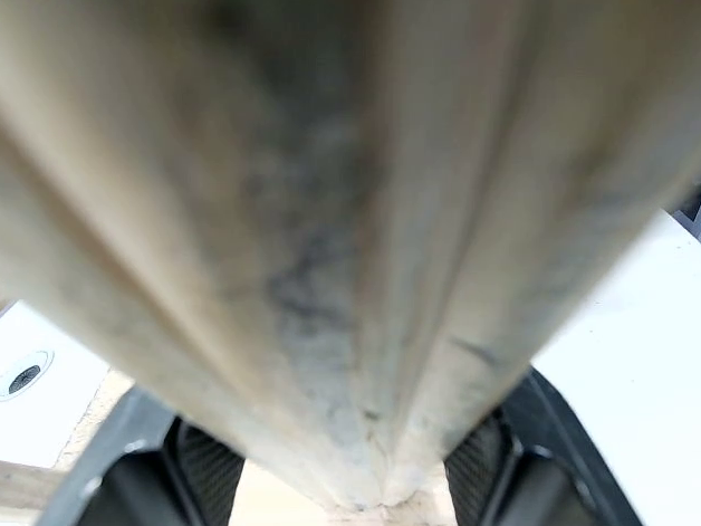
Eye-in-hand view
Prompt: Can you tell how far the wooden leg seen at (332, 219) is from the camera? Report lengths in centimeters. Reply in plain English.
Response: The estimated depth of the wooden leg seen at (332, 219) from the camera is 3.9 cm.

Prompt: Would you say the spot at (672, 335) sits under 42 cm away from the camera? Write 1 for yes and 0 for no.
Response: 1

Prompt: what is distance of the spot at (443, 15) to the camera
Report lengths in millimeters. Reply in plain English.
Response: Seen from the camera, the spot at (443, 15) lies at a depth of 29 mm.

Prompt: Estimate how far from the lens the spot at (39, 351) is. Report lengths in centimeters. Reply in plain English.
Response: From where the picture was taken, the spot at (39, 351) is about 30.6 cm away.

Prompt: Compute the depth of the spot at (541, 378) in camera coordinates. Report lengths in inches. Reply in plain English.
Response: The spot at (541, 378) is at a depth of 2.4 in.

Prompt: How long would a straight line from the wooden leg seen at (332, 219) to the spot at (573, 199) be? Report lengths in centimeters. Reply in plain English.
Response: The vector from the wooden leg seen at (332, 219) to the spot at (573, 199) has a length of 2.7 cm.

